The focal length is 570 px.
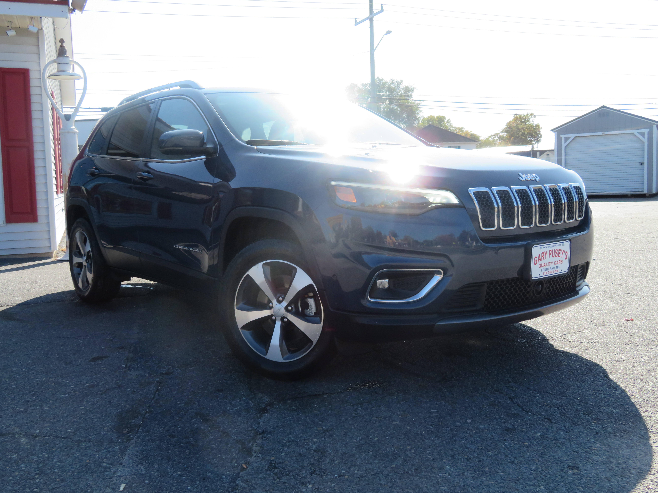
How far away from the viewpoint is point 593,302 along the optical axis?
480 cm

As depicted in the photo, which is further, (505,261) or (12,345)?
(12,345)

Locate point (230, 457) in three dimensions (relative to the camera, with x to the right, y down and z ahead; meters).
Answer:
(-0.41, 0.89, 2.38)

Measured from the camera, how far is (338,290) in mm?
2768

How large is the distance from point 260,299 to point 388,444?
117 cm

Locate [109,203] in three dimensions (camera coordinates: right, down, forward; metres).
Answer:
(-1.79, -0.35, 4.62)

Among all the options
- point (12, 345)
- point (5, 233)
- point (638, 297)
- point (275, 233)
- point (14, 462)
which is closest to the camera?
point (14, 462)

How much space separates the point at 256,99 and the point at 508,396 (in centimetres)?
255

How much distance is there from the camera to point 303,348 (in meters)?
3.09

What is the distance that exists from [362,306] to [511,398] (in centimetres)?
90

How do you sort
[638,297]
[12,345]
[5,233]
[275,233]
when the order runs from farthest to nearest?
1. [5,233]
2. [638,297]
3. [12,345]
4. [275,233]

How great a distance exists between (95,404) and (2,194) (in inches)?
308

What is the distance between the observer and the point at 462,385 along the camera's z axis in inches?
120

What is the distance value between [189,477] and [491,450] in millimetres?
1230

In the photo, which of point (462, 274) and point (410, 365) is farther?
point (410, 365)

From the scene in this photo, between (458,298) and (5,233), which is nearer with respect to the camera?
(458,298)

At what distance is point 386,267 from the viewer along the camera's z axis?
8.79ft

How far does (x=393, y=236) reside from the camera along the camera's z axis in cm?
268

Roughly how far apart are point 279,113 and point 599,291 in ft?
11.1

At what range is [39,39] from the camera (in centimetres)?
938

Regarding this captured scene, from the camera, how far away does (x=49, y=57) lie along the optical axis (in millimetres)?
11961

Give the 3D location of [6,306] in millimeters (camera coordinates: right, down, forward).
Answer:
(-3073, 572, 5410)

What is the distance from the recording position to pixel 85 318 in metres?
4.84
